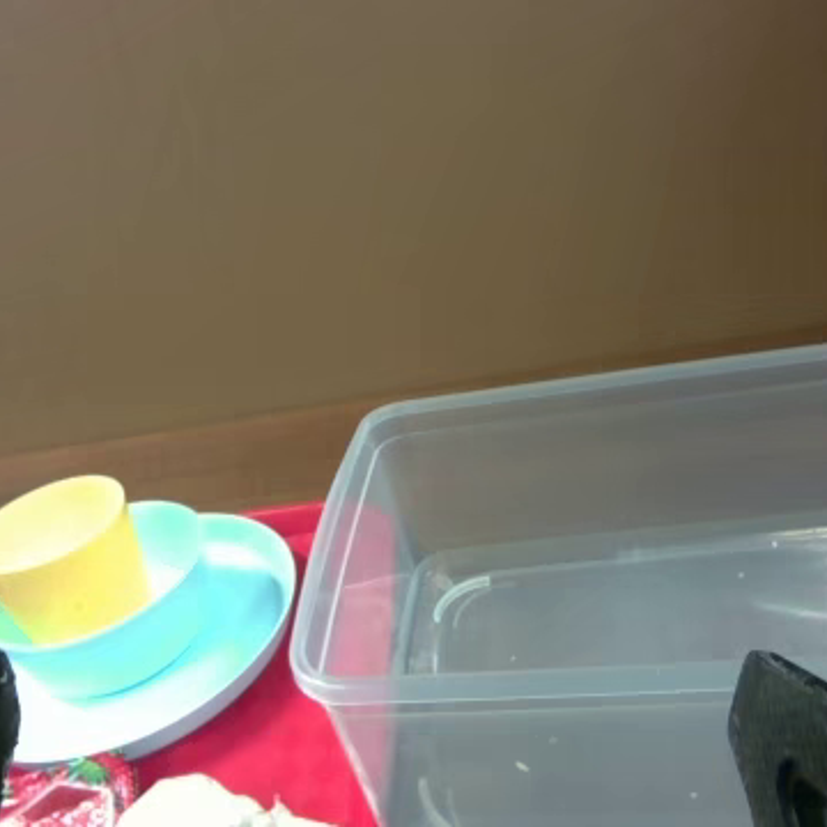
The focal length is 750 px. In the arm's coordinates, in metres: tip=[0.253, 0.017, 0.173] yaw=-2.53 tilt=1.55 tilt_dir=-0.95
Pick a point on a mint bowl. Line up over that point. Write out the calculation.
Mint bowl: at (173, 603)
Where the gripper would land: below the picture
Error right in the picture ≈ -0.129 m
Error up in the picture ≈ 0.209 m
Picture right, in the arm's axes = (cos(yaw), sin(yaw)) = (cos(-2.53), sin(-2.53)) = (-0.819, -0.574)
Picture up, in the arm's axes = (-sin(yaw), cos(yaw)) = (0.574, -0.819)
Move = error right * picture right + error up * picture up = -0.129 * (-0.819, -0.574) + 0.209 * (0.574, -0.819) = (0.226, -0.097) m
Target = tip + move = (0.253, 0.017) + (0.226, -0.097) = (0.479, -0.080) m
Distance to move = sqrt(0.226^2 + (-0.097)^2) = 0.246 m
Lined up already (within 0.02 m)? 0.246 >= 0.02, so no
